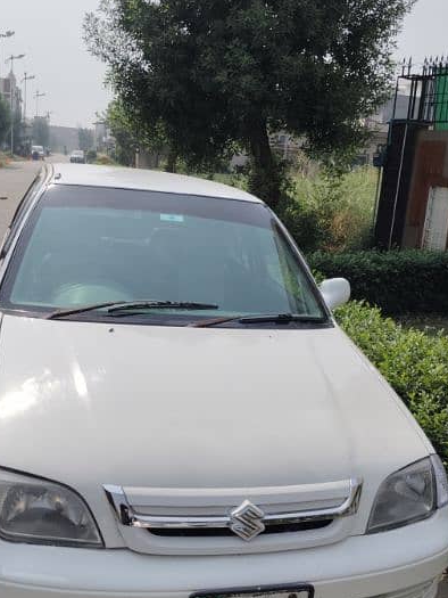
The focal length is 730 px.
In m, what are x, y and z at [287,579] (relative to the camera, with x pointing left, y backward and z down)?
(-0.19, -2.13, 0.83)

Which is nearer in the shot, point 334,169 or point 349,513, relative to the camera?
point 349,513

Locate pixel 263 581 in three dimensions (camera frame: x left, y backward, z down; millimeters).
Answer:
(-115, -2107, 828)

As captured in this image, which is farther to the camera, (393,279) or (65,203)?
(393,279)

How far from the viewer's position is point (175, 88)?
42.7 ft

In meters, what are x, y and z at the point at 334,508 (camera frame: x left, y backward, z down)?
(-0.35, -2.25, 0.66)

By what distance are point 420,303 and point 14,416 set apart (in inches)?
311

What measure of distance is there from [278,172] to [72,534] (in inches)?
511

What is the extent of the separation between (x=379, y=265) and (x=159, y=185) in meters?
5.44

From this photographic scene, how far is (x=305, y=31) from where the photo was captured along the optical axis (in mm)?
12402

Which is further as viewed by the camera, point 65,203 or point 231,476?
point 65,203

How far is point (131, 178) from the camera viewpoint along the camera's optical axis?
4.20 metres

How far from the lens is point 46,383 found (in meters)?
2.48

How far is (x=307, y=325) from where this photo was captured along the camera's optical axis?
3.30 metres

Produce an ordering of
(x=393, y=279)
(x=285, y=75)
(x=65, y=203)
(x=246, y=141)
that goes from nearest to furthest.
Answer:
(x=65, y=203) < (x=393, y=279) < (x=285, y=75) < (x=246, y=141)

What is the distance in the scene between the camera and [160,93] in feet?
43.1

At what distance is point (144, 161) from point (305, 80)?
1340 inches

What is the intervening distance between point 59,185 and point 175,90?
965 centimetres

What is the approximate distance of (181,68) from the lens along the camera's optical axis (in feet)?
42.6

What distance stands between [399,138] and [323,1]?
267 centimetres

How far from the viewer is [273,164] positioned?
14453 millimetres

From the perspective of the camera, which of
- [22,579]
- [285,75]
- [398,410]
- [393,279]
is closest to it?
[22,579]

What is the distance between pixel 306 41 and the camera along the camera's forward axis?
502 inches
